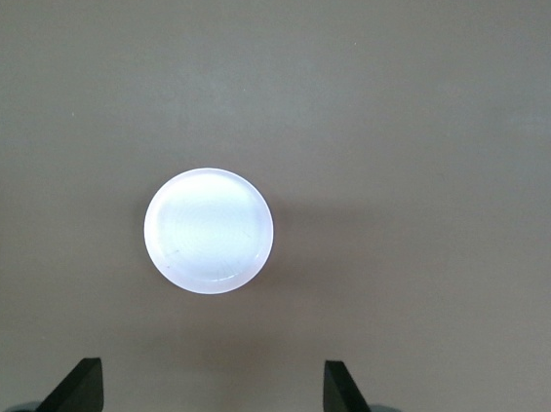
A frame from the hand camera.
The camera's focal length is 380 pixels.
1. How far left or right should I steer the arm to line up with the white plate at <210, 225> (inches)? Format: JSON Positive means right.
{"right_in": -1.2}
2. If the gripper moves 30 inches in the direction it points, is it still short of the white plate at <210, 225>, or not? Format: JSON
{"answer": false}
